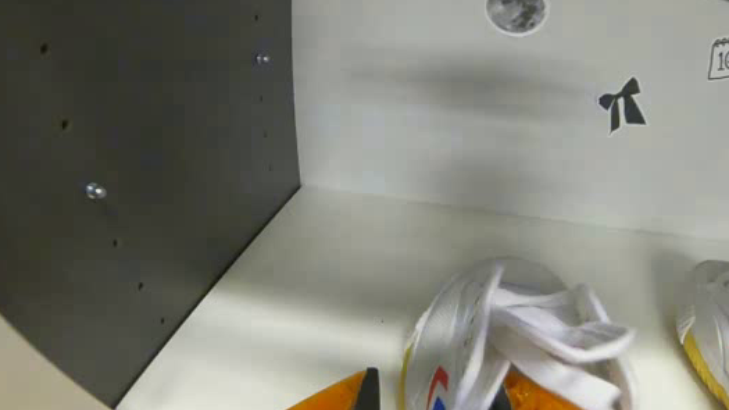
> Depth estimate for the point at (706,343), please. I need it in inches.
6.9
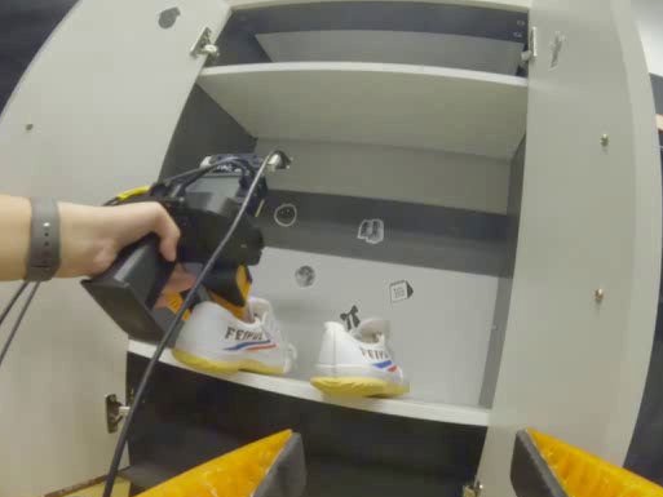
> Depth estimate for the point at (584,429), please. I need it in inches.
6.0
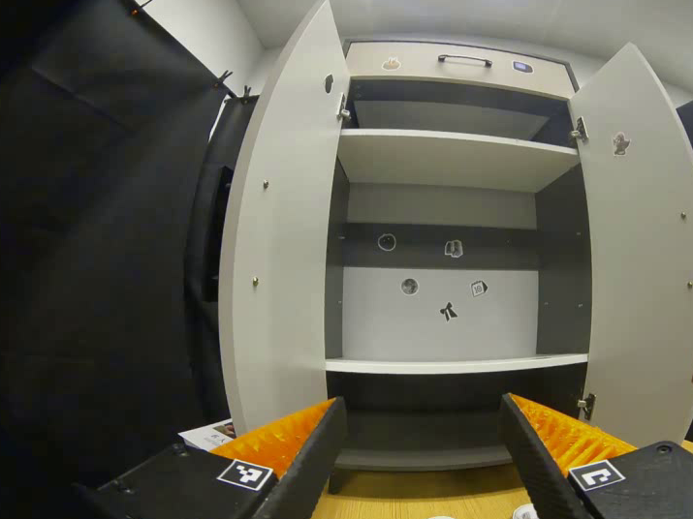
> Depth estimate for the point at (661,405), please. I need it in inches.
7.2
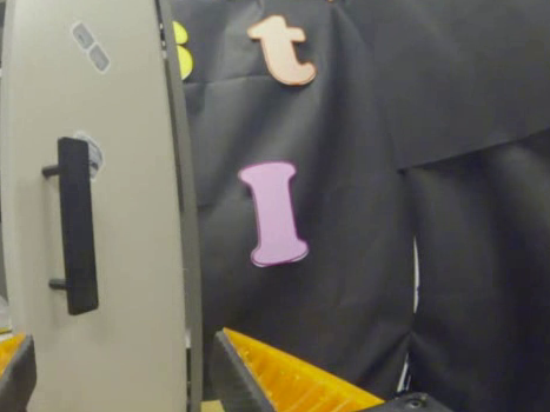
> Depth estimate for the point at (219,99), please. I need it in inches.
44.7
